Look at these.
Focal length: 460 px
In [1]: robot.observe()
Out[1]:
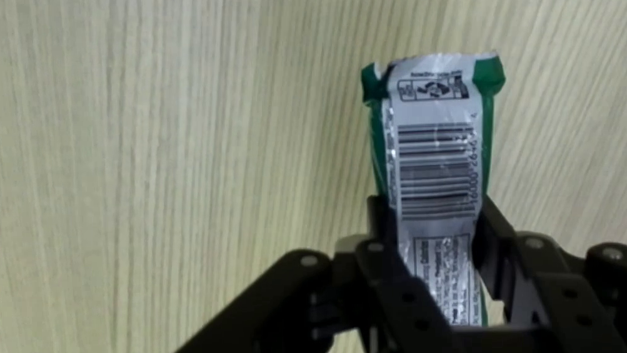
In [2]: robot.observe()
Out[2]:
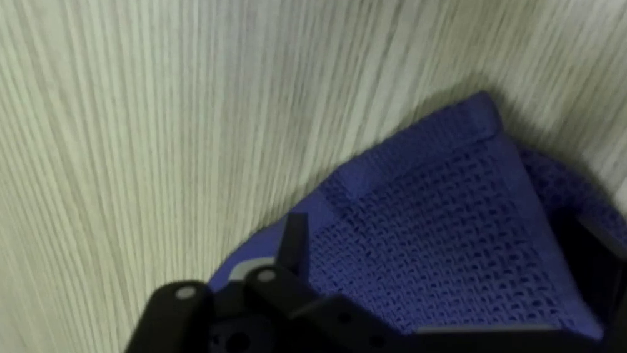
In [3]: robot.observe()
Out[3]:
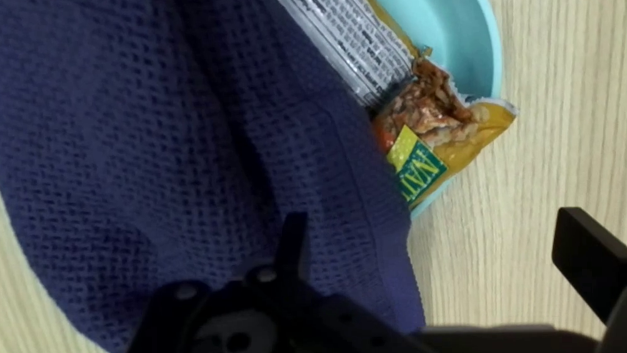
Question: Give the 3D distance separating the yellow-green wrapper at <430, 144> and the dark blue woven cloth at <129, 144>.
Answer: 10.8 centimeters.

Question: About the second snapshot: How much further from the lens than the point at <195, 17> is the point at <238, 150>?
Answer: 3.2 centimeters.

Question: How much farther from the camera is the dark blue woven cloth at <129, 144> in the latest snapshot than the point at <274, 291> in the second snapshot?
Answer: 4.9 centimeters.

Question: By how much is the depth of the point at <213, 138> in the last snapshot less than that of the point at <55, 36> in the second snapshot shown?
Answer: 4.0 centimeters.

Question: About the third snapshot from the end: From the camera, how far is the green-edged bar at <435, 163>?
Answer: 14.4 centimeters.

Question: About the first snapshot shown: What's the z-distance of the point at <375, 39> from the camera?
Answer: 21.3 centimeters.

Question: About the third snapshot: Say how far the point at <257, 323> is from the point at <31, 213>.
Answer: 13.0 centimeters.

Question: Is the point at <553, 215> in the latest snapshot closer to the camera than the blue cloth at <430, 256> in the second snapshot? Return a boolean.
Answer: False

